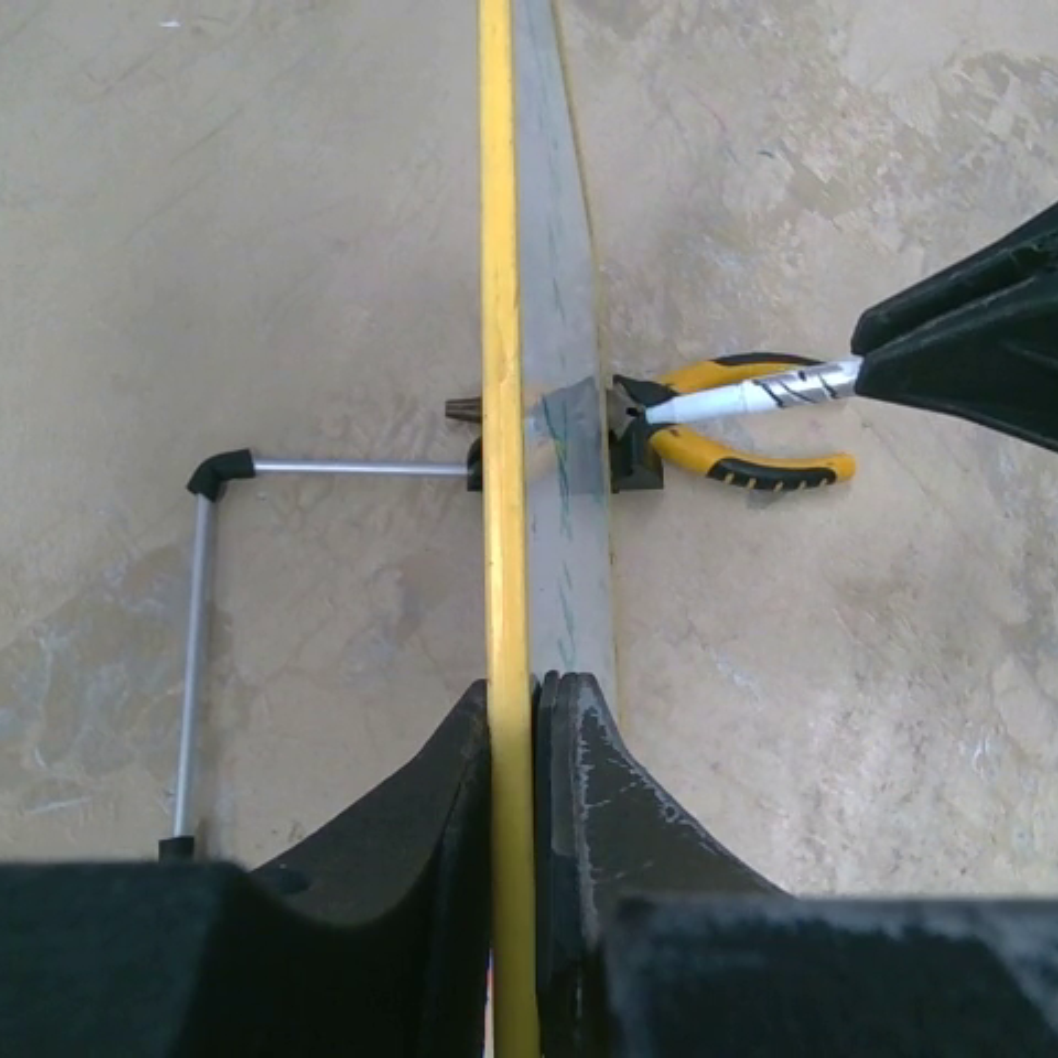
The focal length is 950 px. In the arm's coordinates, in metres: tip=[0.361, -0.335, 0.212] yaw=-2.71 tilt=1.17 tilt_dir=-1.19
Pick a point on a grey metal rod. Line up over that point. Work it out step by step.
Grey metal rod: at (206, 508)
Spot straight below the gripper: (536, 692)
Gap right in the picture ≈ -0.108 m
Gap up in the picture ≈ 0.094 m
Picture right, in the arm's axes = (cos(yaw), sin(yaw)) = (cos(-2.71), sin(-2.71)) = (-0.908, -0.418)
Picture up, in the arm's axes = (-sin(yaw), cos(yaw)) = (0.418, -0.908)
Move = gap right × picture right + gap up × picture up = -0.108 × (-0.908, -0.418) + 0.094 × (0.418, -0.908) = (0.137, -0.040) m
New position = tip + move = (0.361, -0.335) + (0.137, -0.040) = (0.498, -0.375) m
Distance to move = √(0.137² + (-0.040)²) = 0.143 m
Lined up before the move (within 0.02 m)? 0.143 ≥ 0.02, so no
